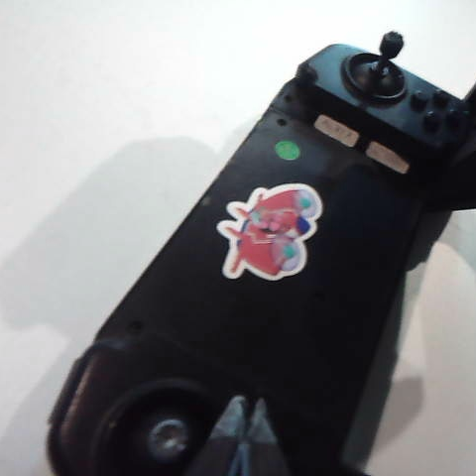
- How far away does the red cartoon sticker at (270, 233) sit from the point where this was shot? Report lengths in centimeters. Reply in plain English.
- The red cartoon sticker at (270, 233) appears at a camera distance of 16.1 centimeters.
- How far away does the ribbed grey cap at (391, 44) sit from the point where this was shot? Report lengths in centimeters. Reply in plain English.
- The ribbed grey cap at (391, 44) appears at a camera distance of 18.6 centimeters.
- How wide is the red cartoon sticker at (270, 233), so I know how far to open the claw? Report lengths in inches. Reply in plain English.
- A gripper closing on the red cartoon sticker at (270, 233) needs an opening of about 1.4 inches.
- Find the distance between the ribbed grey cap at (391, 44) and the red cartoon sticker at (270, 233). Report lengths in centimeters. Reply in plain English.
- The Euclidean distance from the ribbed grey cap at (391, 44) to the red cartoon sticker at (270, 233) measures 9.5 centimeters.
